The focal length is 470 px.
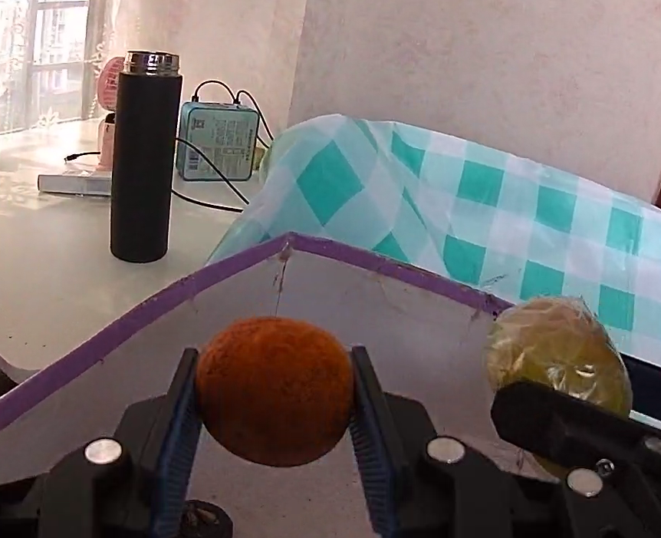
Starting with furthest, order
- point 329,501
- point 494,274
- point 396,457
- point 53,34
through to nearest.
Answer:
point 53,34 → point 494,274 → point 329,501 → point 396,457

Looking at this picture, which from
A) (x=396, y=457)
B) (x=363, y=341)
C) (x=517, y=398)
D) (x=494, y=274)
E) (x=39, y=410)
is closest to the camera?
(x=396, y=457)

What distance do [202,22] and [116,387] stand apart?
35.67 inches

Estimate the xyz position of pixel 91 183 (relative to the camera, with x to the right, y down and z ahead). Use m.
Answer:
(-0.337, -0.121, 0.602)

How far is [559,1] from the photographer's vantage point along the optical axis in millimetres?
807

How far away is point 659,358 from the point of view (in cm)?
50.6

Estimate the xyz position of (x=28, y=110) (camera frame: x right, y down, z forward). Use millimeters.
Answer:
(-753, -398, 966)

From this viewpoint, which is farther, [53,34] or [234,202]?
[53,34]

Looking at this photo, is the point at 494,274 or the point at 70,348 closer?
the point at 70,348

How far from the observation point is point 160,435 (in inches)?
3.33

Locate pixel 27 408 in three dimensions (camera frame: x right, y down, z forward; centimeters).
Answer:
(-13.8, 6.7, 17.9)

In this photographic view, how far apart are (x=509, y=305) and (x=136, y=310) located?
0.254 meters

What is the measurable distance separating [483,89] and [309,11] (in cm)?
41.4

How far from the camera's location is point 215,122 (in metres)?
0.716

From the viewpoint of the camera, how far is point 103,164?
700mm

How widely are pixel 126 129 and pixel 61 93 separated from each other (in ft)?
2.815

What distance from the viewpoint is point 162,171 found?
455 millimetres

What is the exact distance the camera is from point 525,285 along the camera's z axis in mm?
577

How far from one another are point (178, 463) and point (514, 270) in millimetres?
571

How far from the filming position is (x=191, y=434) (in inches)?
3.84

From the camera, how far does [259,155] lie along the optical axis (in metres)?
0.831

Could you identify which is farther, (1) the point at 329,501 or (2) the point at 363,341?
(2) the point at 363,341

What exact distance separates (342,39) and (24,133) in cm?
74.7
